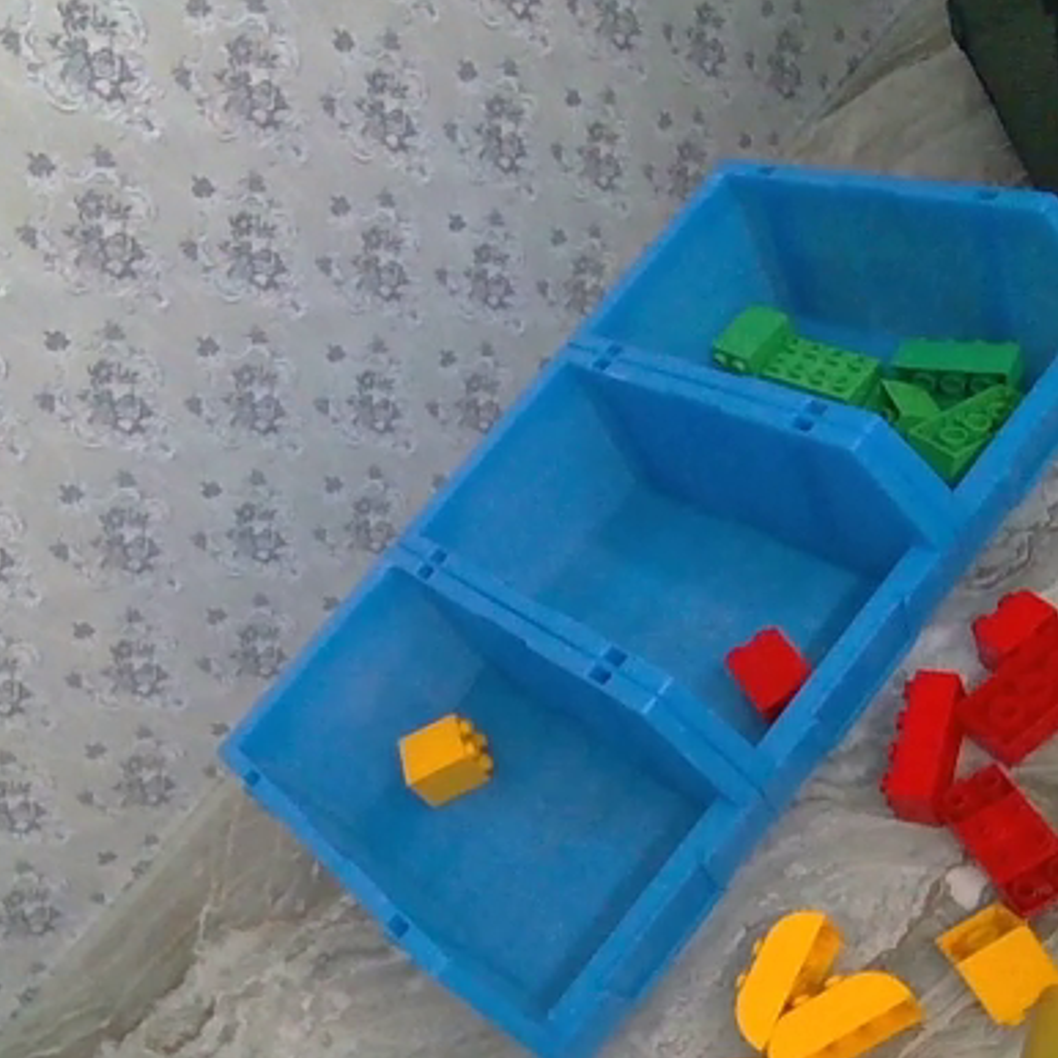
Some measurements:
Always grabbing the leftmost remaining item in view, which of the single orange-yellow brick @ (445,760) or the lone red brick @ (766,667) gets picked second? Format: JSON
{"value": "the lone red brick"}
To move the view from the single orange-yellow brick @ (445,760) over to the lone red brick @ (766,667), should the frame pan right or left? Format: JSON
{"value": "right"}
